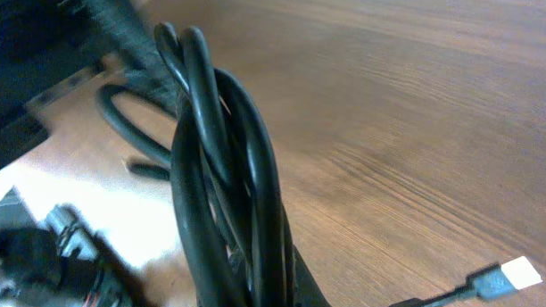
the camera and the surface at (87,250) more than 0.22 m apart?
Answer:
yes
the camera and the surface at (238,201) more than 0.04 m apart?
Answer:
yes
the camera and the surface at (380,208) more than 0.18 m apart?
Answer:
yes
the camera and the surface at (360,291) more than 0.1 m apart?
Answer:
yes
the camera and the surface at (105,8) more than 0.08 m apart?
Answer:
yes
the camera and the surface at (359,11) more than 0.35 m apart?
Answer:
yes
